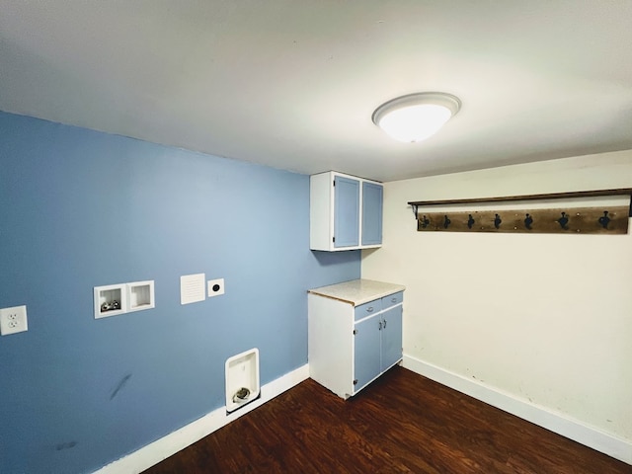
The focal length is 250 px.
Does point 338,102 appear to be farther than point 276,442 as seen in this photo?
No

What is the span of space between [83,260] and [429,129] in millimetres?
2020

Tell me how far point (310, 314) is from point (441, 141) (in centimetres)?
200

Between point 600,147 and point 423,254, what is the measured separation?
1.53 metres

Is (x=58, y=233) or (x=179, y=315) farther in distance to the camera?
(x=179, y=315)

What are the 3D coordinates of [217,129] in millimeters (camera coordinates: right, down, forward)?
(-576, -628, 1481)

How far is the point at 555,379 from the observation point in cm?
202

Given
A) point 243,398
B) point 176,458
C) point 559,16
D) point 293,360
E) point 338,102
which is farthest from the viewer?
point 293,360

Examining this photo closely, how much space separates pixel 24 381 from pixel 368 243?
2.77 metres

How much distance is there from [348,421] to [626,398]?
6.48 feet

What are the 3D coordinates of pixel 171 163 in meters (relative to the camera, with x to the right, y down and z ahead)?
(-1.02, -0.52, 1.78)

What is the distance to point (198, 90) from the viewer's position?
1056mm

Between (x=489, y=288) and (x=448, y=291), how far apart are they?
36 centimetres

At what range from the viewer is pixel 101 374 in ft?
4.98

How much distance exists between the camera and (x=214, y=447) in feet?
5.99

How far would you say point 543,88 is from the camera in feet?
3.37

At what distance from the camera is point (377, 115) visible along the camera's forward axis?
1234 millimetres

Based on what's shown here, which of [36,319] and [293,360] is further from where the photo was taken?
[293,360]

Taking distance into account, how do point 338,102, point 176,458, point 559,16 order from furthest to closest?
point 176,458
point 338,102
point 559,16

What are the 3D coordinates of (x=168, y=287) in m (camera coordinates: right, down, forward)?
(-1.04, 0.36, 1.78)

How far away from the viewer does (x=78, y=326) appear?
1445mm

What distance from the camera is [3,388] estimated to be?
126 cm

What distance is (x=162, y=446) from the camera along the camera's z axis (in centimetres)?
172
